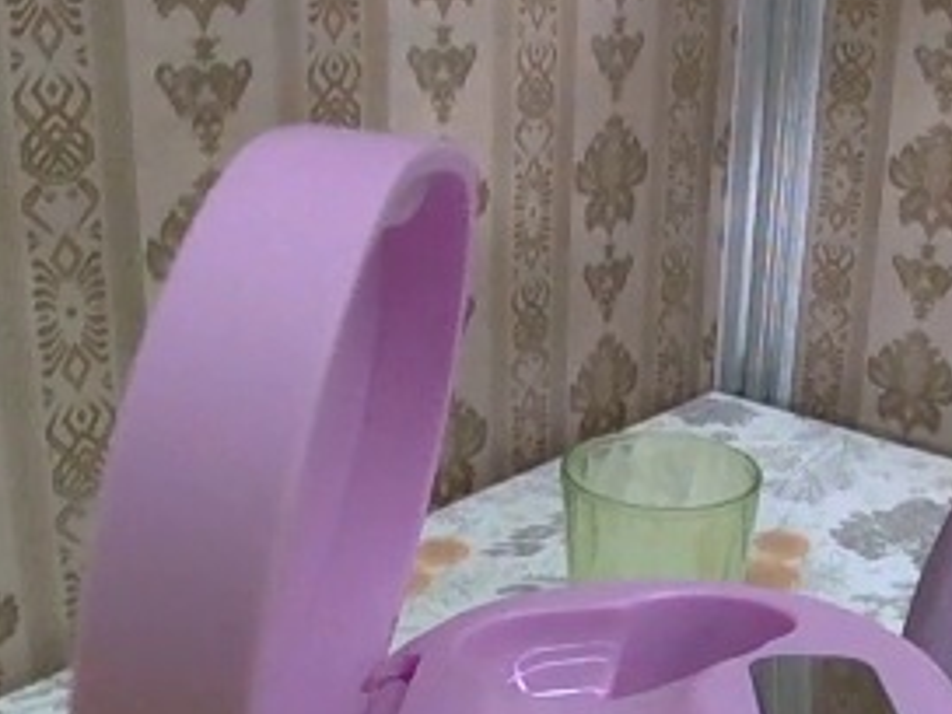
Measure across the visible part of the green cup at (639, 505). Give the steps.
True span ≈ 7.7 cm
Edge pixels: (565, 505), (757, 505)
Span in the image = 757 - 565 = 192 px
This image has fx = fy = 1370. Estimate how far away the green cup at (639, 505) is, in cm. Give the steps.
Distance = focal length × true span / span in the image = 1370 × 7.7 / 192 = 54.9 cm
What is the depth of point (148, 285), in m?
0.580
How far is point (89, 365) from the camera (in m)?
0.565
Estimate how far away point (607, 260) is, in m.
0.836
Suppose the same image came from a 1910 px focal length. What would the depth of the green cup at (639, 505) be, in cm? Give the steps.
Distance = focal length × true span / span in the image = 1910 × 7.7 / 192 = 76.6 cm
